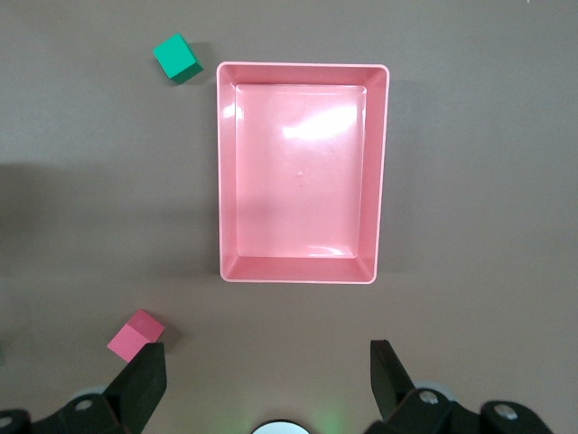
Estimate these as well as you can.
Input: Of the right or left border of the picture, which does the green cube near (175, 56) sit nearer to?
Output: left
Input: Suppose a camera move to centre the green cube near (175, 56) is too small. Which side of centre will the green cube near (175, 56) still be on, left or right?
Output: left
